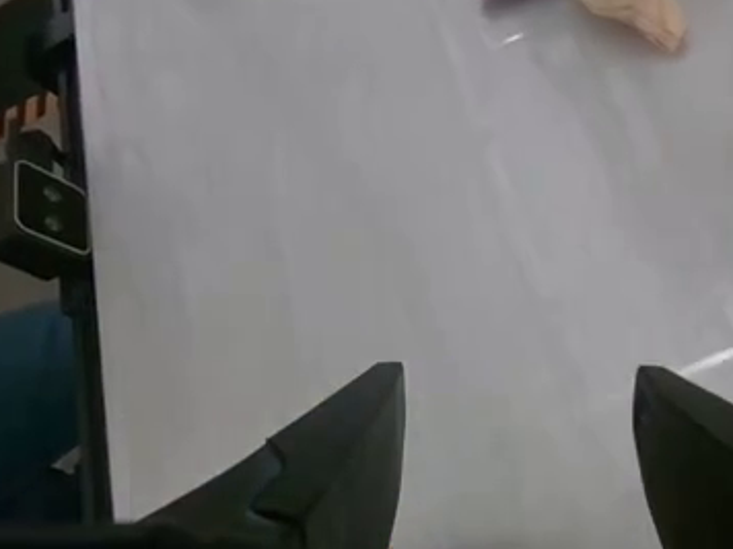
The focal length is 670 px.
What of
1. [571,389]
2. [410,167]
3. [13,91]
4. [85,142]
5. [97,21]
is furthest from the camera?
[13,91]

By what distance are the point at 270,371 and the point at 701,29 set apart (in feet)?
0.83

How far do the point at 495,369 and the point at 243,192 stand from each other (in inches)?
6.45

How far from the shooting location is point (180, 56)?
1.354 feet

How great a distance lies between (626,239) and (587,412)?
0.244 ft

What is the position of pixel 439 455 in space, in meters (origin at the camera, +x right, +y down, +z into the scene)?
(0.030, 0.073, 0.269)

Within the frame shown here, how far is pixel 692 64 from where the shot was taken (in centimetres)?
28.6

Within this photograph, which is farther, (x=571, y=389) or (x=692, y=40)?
(x=692, y=40)

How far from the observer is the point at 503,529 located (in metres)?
0.25

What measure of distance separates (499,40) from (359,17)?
3.33 inches

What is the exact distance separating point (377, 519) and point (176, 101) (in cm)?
35.7

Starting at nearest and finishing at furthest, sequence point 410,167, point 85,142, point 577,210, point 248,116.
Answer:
point 577,210 < point 410,167 < point 248,116 < point 85,142

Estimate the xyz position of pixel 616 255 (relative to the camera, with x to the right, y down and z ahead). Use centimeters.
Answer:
(10.4, -0.8, 26.8)

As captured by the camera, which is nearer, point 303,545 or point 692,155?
point 303,545

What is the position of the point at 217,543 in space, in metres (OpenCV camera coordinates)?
(-0.009, 0.016, 0.042)

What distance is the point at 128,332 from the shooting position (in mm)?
352

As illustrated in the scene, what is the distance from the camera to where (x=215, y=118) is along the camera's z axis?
38.4cm

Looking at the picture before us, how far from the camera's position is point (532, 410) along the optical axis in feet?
0.85

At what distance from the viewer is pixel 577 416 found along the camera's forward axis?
0.826 feet

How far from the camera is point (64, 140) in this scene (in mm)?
426

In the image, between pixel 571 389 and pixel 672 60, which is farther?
pixel 672 60

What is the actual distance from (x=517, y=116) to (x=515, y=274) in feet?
0.26

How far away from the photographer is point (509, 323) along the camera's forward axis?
0.28 metres
